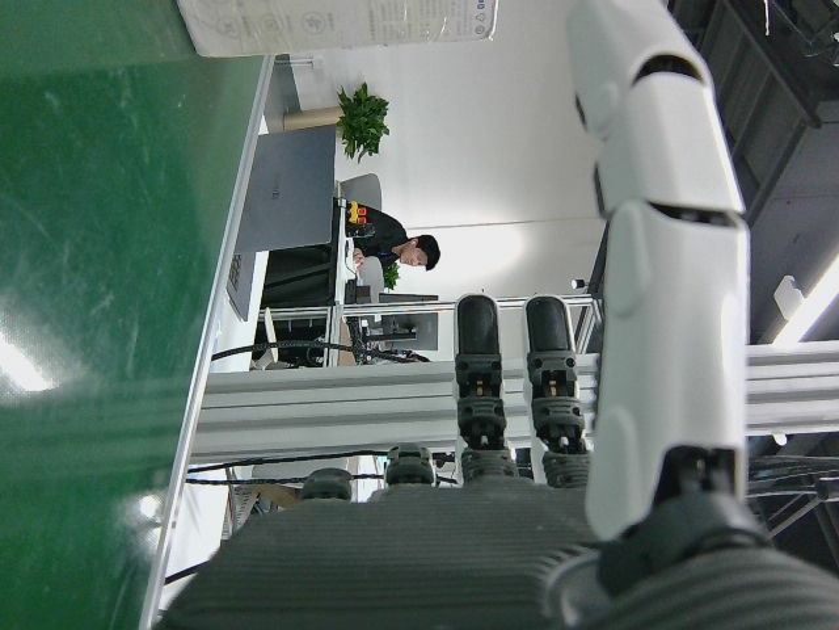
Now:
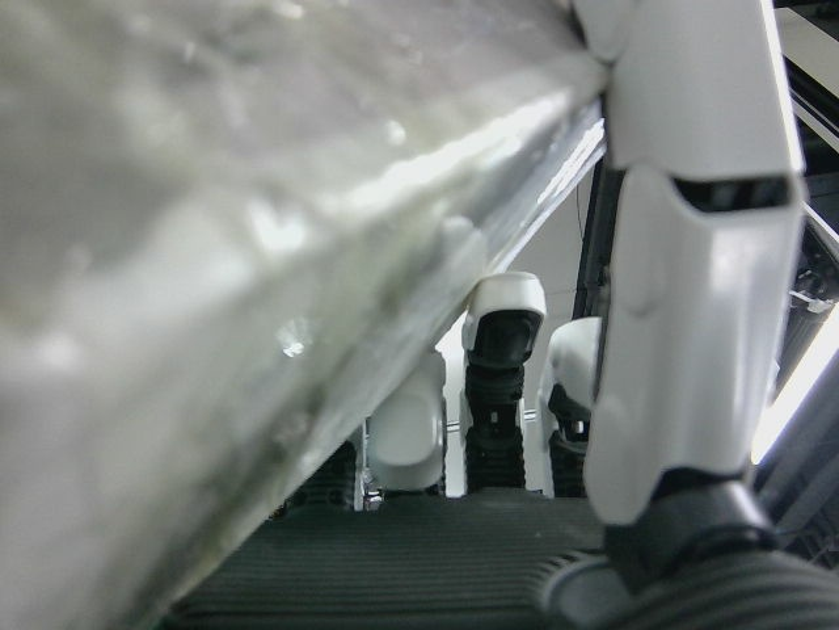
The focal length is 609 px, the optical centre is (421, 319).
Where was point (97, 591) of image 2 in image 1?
out of view
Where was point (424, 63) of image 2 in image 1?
out of view
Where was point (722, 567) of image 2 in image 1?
on the gripper
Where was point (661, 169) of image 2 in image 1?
moved
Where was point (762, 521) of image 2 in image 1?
on the gripper
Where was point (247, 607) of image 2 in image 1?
on the gripper
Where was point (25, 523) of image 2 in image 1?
out of view
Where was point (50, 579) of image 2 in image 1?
out of view
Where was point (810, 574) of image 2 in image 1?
on the gripper
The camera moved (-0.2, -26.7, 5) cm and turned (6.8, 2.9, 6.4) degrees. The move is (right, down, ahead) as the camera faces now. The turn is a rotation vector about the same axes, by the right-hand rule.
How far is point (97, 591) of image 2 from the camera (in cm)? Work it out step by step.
In image 1: out of view, so can't triangulate
Depth ≈ 10.4 cm
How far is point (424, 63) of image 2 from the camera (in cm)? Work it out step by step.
In image 1: out of view, so can't triangulate
Depth ≈ 11.2 cm
